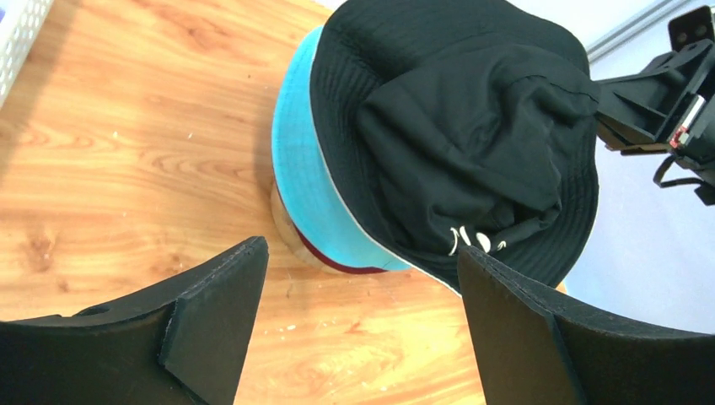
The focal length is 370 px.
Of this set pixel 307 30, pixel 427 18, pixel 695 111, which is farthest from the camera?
pixel 307 30

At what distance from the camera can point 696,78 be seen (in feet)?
1.01

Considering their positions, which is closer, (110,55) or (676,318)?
(110,55)

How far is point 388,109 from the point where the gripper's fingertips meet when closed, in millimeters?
104

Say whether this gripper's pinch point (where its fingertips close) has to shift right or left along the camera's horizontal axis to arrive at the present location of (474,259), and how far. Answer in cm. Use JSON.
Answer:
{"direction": "right", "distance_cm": 4.0}

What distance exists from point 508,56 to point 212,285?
0.20 m

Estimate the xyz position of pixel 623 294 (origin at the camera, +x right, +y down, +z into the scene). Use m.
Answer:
(0.511, 0.173, 0.708)

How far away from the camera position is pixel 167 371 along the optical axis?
0.251 ft

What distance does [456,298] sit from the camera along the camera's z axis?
1.679 ft

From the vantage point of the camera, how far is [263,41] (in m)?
0.48

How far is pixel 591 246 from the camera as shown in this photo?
762mm

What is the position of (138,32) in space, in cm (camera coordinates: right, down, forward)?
(-23.8, -18.3, 38.0)

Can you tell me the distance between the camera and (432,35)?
8.81 inches

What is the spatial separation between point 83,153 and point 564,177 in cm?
39.9

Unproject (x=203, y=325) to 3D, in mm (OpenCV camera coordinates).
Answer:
(-41, 31, 93)

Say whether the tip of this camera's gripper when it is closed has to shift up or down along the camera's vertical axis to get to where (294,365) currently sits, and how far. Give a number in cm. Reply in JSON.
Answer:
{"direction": "down", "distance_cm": 13.3}

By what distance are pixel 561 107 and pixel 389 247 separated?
136 millimetres

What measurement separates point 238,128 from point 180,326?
1.180 feet

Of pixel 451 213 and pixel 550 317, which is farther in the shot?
pixel 451 213

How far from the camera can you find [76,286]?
27.2cm

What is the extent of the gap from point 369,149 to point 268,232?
19.2 cm

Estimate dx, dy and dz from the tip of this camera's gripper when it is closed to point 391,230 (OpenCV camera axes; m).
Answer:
(0.019, -0.002, 0.096)

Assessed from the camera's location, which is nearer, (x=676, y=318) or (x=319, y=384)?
(x=319, y=384)

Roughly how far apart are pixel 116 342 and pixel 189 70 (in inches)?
16.08

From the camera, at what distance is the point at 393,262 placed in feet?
1.04

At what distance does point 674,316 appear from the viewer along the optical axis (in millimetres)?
643

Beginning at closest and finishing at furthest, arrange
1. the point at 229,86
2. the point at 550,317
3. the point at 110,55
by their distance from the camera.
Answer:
1. the point at 550,317
2. the point at 110,55
3. the point at 229,86
